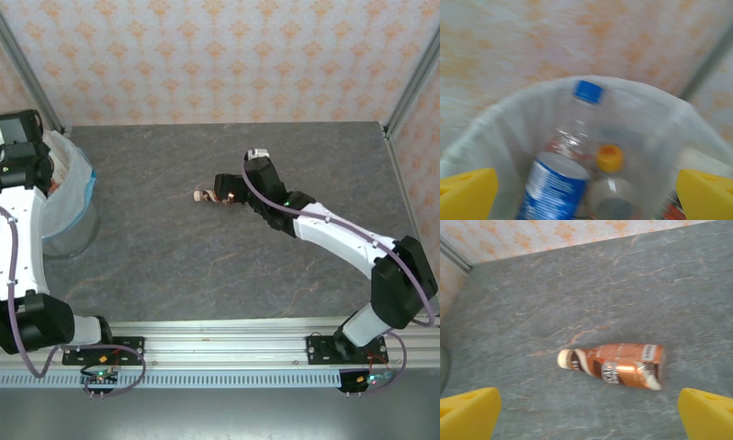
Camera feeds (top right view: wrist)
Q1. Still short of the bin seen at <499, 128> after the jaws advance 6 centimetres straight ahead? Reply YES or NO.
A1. YES.

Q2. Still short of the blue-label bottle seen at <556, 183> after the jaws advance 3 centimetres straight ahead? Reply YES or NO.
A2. YES.

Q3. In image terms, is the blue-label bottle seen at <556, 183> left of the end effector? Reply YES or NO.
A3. YES.

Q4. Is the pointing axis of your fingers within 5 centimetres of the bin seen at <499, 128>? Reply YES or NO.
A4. NO.

